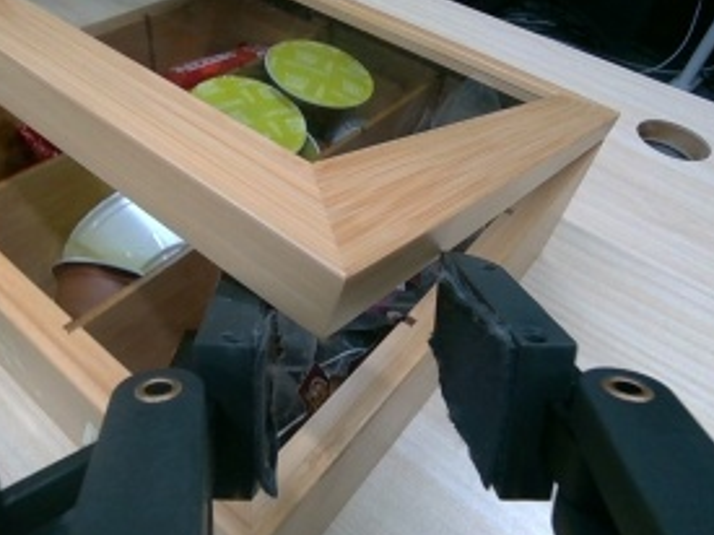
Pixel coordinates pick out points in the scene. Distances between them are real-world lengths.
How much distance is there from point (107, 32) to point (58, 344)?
18.3 centimetres

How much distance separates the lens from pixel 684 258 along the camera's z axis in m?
0.33

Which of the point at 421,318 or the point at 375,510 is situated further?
the point at 375,510

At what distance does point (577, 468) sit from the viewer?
2.79 inches

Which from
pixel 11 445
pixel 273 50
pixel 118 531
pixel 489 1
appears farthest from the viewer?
pixel 489 1

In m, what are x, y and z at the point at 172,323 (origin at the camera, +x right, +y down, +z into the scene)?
(-0.064, 0.019, 0.190)

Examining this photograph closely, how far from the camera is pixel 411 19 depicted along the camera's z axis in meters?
0.50

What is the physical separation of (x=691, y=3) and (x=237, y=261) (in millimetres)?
2163

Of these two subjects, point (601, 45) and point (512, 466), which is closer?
point (512, 466)

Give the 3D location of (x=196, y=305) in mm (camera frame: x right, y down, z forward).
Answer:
(-57, 13, 196)

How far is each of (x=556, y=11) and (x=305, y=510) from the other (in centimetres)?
236.8

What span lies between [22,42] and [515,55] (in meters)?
0.44

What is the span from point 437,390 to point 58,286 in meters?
0.16

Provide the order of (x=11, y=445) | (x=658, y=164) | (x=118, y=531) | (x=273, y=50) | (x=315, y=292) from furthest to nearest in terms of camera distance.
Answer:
(x=658, y=164) → (x=273, y=50) → (x=11, y=445) → (x=315, y=292) → (x=118, y=531)

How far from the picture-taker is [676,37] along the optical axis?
1.88 metres

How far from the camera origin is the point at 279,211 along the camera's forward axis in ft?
0.27

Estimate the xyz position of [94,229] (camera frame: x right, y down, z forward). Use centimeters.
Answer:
(-9.7, -1.4, 20.1)

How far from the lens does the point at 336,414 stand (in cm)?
14.8

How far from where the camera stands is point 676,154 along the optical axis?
0.42 meters

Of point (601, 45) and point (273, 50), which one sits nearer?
point (273, 50)

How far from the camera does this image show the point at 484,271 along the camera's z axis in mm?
94

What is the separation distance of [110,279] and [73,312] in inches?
0.66

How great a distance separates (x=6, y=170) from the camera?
0.846ft
